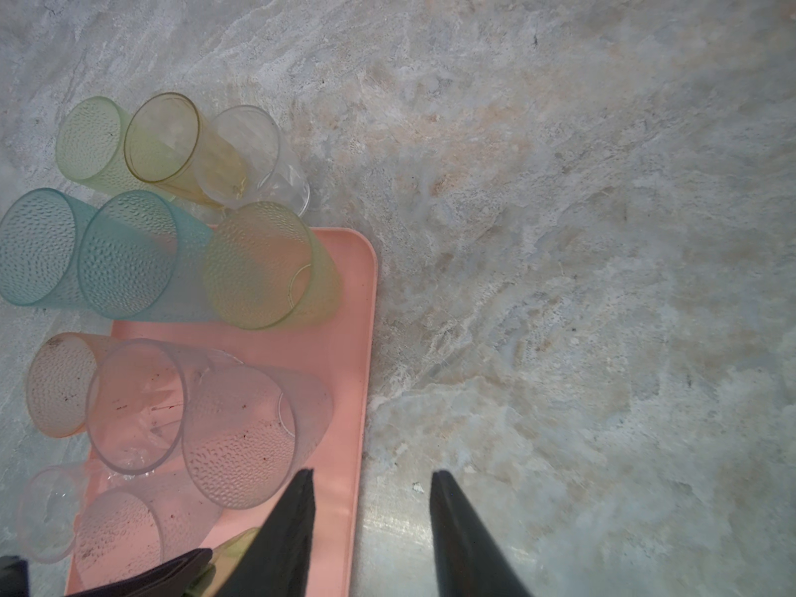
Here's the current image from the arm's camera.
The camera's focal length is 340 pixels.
Along the camera's axes (x right, y up, z backward), how many m is the frosted dimpled plastic tumbler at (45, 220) from the gripper's fingertips in x, in y, and in z? Make each value positive if it lies on that axis's positive side of the fingertips. (-0.230, 0.102, -0.142)
